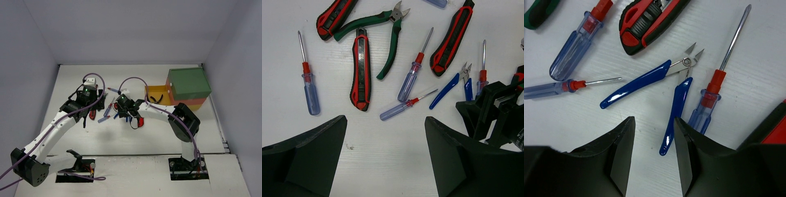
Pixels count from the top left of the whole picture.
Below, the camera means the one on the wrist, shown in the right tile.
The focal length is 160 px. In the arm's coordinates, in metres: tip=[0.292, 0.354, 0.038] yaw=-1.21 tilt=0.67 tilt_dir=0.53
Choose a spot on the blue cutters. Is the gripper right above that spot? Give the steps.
Blue cutters: at (638, 83)
Where the gripper would land: (657, 111)
Error right in the image ≈ -0.018 m
Error up in the image ≈ 0.030 m
Image right, in the arm's axes = (cos(yaw), sin(yaw)) = (cos(-1.21), sin(-1.21)) = (0.353, -0.936)
Image up, in the arm's axes = (-sin(yaw), cos(yaw)) = (0.936, 0.353)
Move = error right × image right + error up × image up = -0.018 × (0.353, -0.936) + 0.030 × (0.936, 0.353) = (0.022, 0.027) m
Target = tip + move = (0.292, 0.354) + (0.022, 0.027) = (0.314, 0.381) m
Distance to move = √(0.022² + 0.027²) = 0.035 m
Lined up (within 0.02 m)? 0.035 ≥ 0.02, so no
